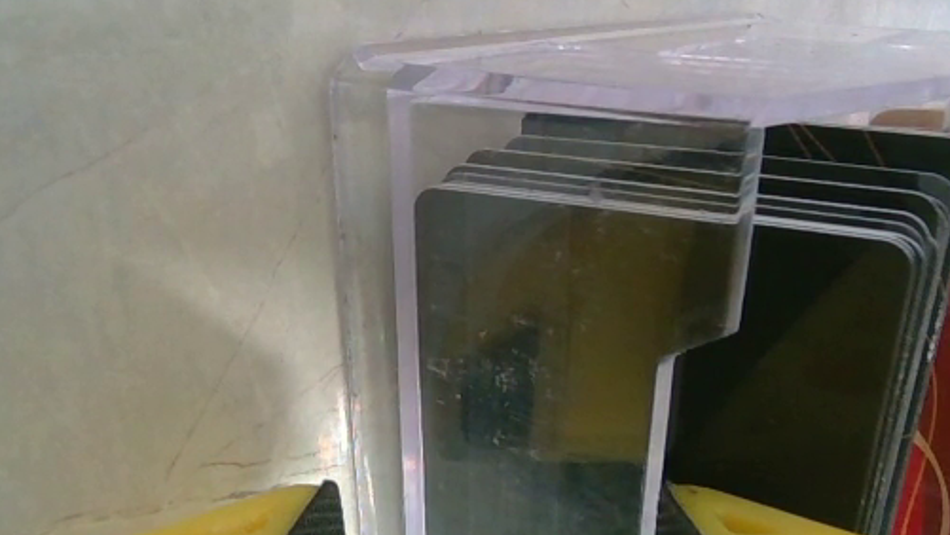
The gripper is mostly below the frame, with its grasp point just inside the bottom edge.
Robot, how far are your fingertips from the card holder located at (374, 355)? 2.8 centimeters.
